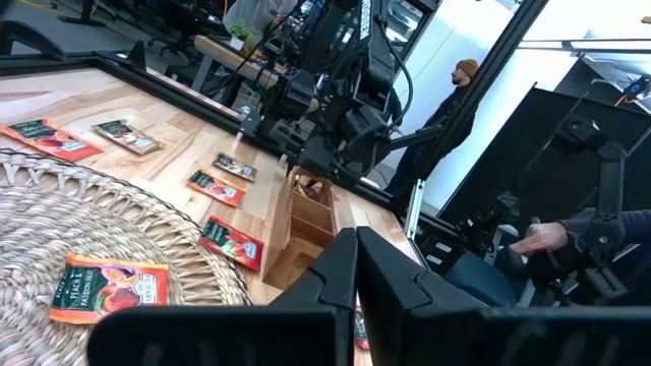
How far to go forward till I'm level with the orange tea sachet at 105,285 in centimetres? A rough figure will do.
11
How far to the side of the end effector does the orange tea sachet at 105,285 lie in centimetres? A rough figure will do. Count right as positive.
-18
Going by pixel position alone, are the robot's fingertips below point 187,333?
no
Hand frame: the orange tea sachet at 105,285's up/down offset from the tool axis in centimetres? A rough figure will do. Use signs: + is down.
10
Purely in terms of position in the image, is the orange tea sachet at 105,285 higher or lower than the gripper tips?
lower
